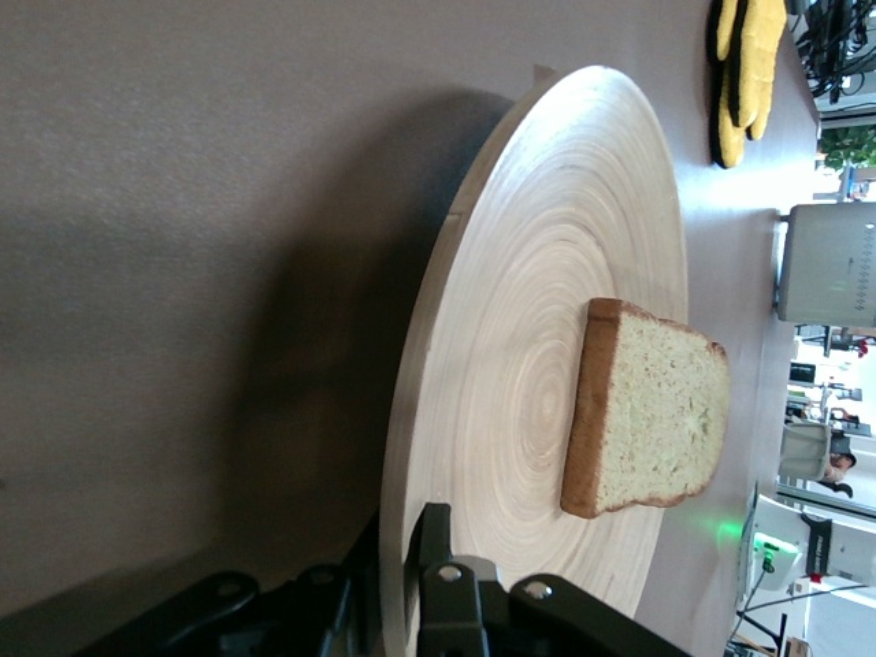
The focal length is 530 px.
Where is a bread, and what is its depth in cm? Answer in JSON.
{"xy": [657, 412], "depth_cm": 30.4}
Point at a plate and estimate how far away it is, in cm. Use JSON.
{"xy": [548, 315], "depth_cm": 24.9}
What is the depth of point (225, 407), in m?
0.135
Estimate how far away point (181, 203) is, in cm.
12.0
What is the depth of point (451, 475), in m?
0.193
